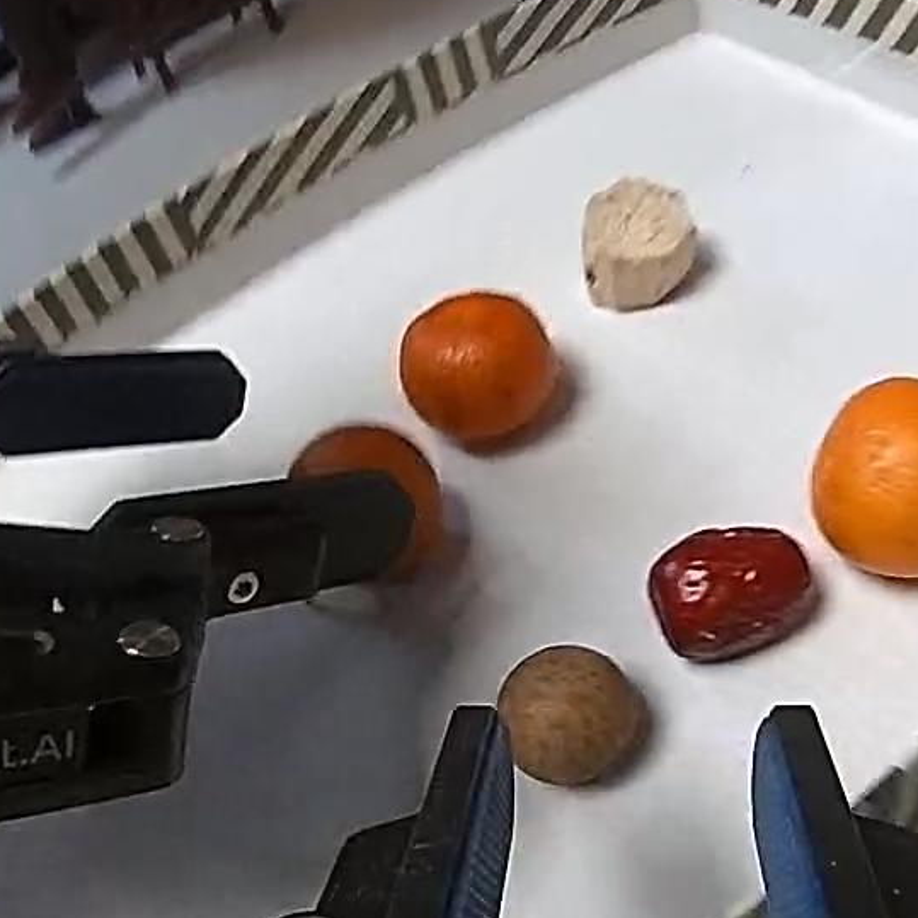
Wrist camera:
1. Do you know how wide the dark red date seen at (x=724, y=591) is? Use centimetres. Roughly is fine. Use a full sentence.
A gripper closing on the dark red date seen at (x=724, y=591) needs an opening of about 3 cm.
2. How far off is the round brown fruit seen at (x=573, y=714) from whoever took this picture? Use centimetres. Roughly is fine. Use a full sentence.
The round brown fruit seen at (x=573, y=714) appears at a camera distance of 16 cm.
